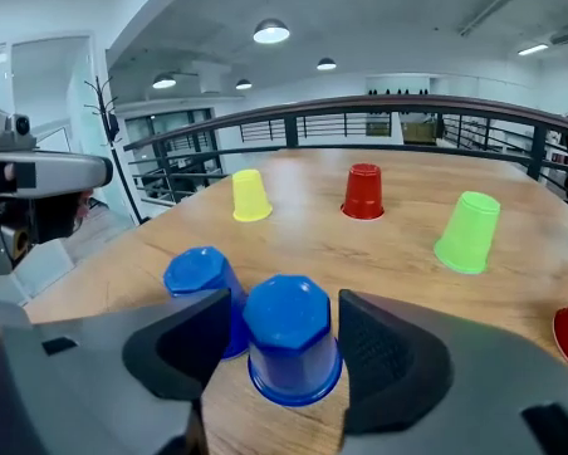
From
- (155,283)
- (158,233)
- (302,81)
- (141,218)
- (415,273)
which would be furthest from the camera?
(302,81)

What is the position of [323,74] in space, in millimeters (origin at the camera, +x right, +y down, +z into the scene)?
(1213, -4539, 4569)

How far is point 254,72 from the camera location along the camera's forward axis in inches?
200.26

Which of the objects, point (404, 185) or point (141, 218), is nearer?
point (404, 185)

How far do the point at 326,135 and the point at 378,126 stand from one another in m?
1.731

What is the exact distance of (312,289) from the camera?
9.6 cm

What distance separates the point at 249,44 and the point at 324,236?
20.394 ft

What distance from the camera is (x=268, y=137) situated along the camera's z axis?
6.064 metres

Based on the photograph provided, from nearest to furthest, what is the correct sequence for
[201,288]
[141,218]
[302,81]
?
[201,288] < [141,218] < [302,81]

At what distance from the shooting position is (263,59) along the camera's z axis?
185.57 inches

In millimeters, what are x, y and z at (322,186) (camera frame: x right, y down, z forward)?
(89, -93, 426)

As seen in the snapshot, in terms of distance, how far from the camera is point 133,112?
3.596 m

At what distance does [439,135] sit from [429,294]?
6449mm

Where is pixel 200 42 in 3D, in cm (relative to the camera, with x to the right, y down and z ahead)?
(-209.2, -447.3, 314.4)

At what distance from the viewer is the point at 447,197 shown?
0.312 metres

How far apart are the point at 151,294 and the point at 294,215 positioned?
245 millimetres

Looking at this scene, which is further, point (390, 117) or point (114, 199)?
point (390, 117)

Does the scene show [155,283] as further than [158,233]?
No

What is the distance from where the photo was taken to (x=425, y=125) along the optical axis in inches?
177.52

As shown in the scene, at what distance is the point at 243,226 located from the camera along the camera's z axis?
0.317 meters

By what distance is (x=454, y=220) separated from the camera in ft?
0.587

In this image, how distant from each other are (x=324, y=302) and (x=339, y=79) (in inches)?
254.57

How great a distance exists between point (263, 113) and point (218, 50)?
211.99 inches
